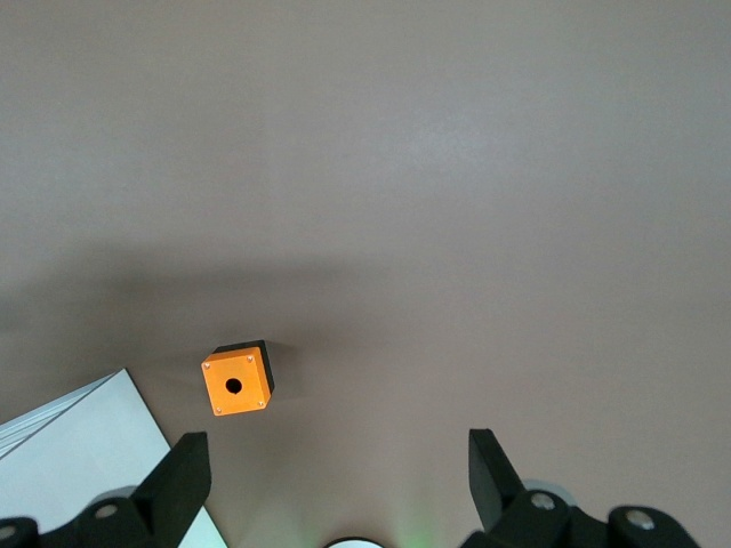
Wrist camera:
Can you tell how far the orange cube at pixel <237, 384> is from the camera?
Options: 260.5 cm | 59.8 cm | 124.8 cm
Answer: 59.8 cm
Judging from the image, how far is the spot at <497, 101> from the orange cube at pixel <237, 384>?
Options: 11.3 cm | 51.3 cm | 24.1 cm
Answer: 51.3 cm
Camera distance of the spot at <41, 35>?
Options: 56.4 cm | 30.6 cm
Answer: 56.4 cm
